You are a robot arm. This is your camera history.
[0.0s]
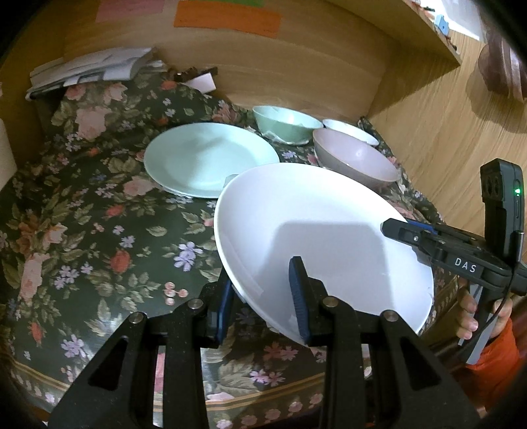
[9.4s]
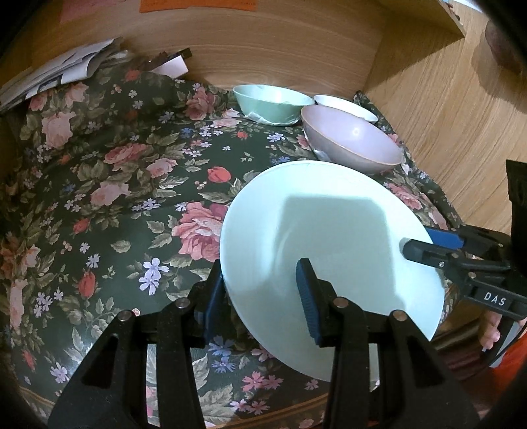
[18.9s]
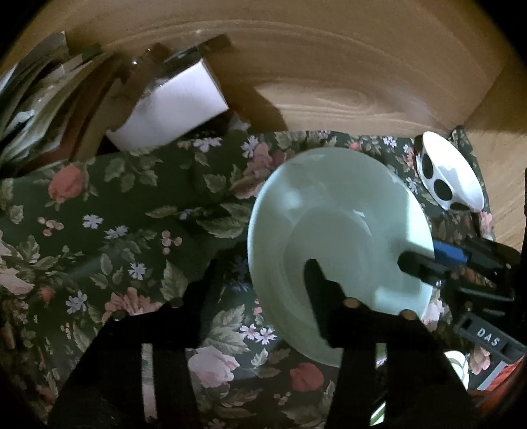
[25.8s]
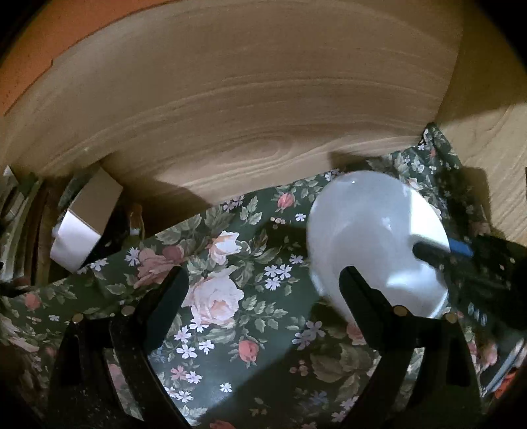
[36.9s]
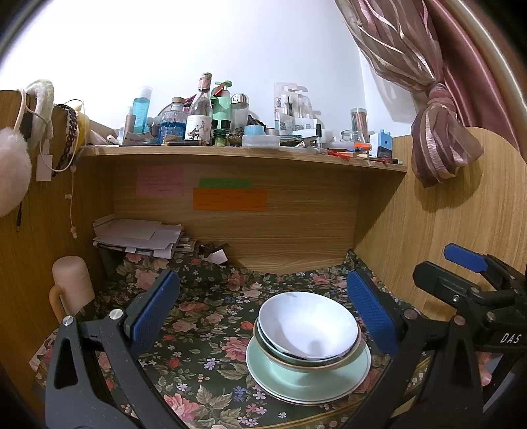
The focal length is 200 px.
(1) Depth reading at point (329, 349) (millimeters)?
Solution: 233 millimeters
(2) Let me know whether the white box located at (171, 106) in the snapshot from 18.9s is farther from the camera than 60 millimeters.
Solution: Yes
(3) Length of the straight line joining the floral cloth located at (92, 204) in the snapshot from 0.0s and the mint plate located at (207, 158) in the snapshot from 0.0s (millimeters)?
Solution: 162 millimeters
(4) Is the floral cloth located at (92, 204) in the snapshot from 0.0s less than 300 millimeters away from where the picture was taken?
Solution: Yes
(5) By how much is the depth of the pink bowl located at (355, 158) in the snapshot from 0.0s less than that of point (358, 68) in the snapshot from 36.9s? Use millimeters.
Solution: 223 millimeters
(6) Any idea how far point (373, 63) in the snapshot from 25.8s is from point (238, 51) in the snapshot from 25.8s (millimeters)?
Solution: 128 millimeters
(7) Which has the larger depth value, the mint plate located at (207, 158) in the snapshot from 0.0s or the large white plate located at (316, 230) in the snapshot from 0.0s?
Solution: The mint plate
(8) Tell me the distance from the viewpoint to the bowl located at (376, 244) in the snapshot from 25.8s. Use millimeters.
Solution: 170 millimeters
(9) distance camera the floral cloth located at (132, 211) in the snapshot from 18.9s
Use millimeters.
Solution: 88 millimeters
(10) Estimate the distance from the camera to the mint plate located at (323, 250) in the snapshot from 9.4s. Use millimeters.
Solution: 141 millimeters
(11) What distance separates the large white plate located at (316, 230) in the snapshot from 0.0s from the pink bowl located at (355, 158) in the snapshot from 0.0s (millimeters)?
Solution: 236 millimeters
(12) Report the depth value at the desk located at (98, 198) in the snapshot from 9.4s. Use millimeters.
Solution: 159 millimeters
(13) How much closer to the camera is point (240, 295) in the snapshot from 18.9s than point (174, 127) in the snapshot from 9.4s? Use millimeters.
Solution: 125 millimeters
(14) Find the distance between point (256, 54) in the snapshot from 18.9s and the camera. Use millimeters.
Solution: 128 millimeters
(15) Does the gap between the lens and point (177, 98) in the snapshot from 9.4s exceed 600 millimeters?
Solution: No
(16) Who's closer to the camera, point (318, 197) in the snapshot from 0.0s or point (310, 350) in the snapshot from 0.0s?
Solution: Point (310, 350) in the snapshot from 0.0s
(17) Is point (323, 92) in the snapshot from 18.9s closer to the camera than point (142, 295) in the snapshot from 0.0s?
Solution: No
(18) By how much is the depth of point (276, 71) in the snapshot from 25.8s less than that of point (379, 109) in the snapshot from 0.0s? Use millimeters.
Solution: 292 millimeters
